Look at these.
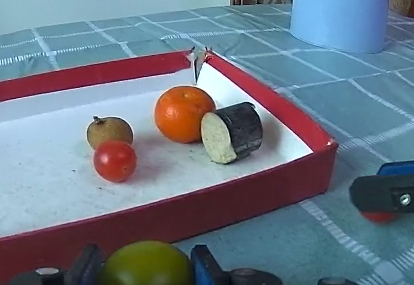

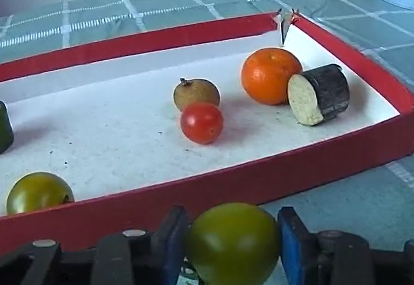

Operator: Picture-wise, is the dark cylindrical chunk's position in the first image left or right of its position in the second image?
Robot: Left
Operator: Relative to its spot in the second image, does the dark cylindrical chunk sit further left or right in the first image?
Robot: Left
